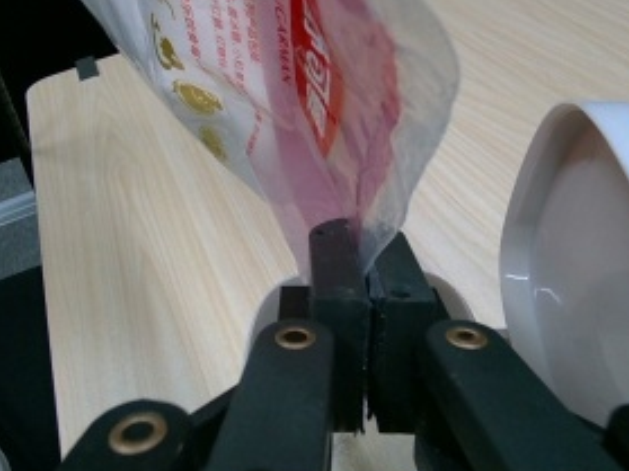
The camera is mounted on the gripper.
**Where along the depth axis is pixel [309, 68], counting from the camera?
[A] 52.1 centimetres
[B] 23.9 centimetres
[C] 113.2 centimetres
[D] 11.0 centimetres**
D

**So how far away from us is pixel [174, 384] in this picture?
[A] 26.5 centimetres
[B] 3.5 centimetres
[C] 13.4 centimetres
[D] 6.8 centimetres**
A

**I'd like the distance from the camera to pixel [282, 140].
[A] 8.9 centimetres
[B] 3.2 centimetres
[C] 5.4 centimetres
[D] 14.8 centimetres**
D

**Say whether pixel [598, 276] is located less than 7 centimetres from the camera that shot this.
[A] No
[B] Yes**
A

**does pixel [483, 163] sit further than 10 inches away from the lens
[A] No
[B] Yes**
B

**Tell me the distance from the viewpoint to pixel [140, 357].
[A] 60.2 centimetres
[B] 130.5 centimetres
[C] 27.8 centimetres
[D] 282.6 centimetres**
C

